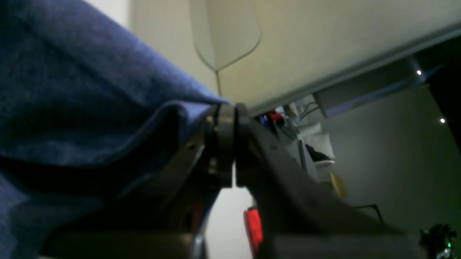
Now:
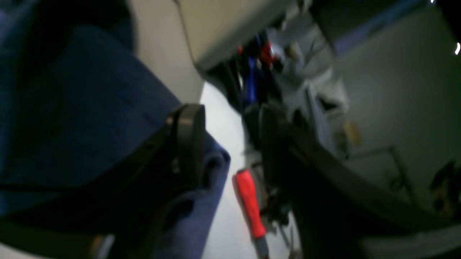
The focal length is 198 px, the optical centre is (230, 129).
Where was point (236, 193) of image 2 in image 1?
[245, 226]
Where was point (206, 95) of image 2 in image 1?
hidden
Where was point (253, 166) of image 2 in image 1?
[258, 205]
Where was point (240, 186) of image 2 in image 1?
[250, 221]
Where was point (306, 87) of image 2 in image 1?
[299, 141]
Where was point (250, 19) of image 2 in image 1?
[273, 96]
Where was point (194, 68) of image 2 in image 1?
hidden
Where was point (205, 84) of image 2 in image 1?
hidden
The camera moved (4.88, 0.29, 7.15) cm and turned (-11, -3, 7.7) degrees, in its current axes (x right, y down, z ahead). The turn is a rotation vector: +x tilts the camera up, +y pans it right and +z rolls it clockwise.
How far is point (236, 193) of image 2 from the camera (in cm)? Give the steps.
Same point in image 1: (245, 226)
Lens distortion: small
With the camera's turn undone = (245, 226) rotated by (11, 3, -7.7) degrees = (264, 180)
Parallax in x = 264 - 236 = 28 px
Pixels from centre = 264 - 230 = 34 px
Depth = (focal length × move right - pixels from centre × move ahead) / parallax = (198 × 4.88 - 34 × 7.15) / 28 = (966.24 - 243.1) / 28 = 723.14 / 28 = 25.8 cm
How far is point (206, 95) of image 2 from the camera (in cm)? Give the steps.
Same point in image 1: hidden, so can't triangulate
Depth ≈ 27.0 cm
